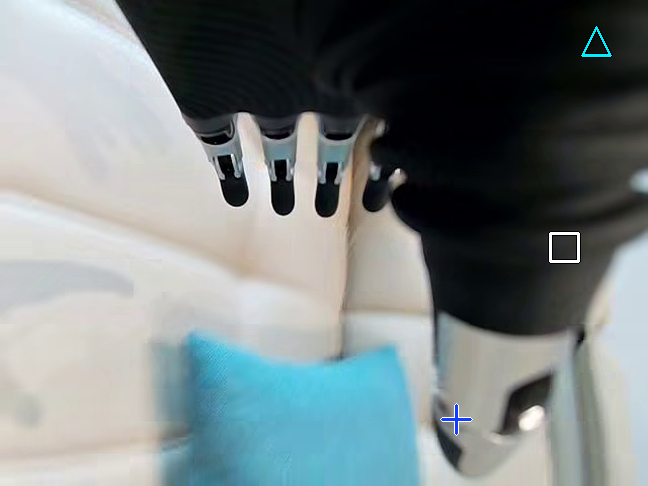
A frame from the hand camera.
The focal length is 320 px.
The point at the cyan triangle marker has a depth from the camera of 38 millimeters.
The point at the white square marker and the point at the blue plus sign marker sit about 60 millimeters from each other.
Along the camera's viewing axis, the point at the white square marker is 51 millimeters out.
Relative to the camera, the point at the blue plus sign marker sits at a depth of 89 millimeters.
